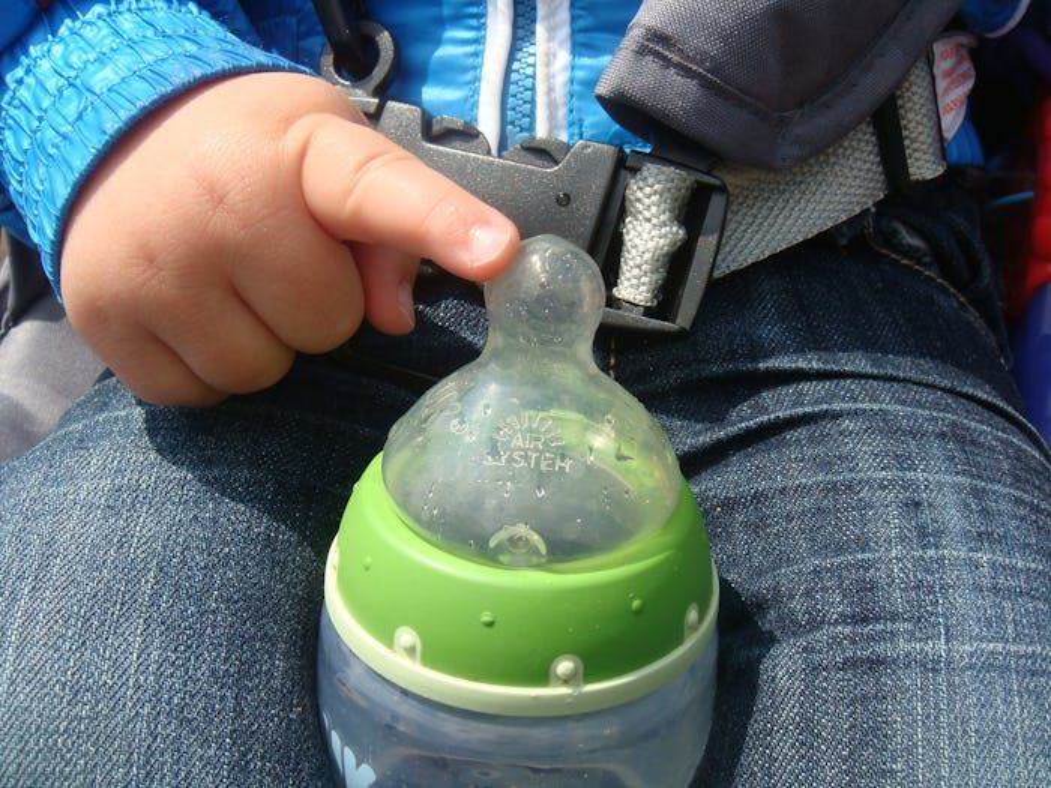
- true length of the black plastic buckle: 0.084 metres
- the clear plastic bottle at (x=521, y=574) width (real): 0.062 metres
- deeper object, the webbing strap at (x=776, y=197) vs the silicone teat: The webbing strap
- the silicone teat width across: 0.054 metres
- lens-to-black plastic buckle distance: 0.340 metres
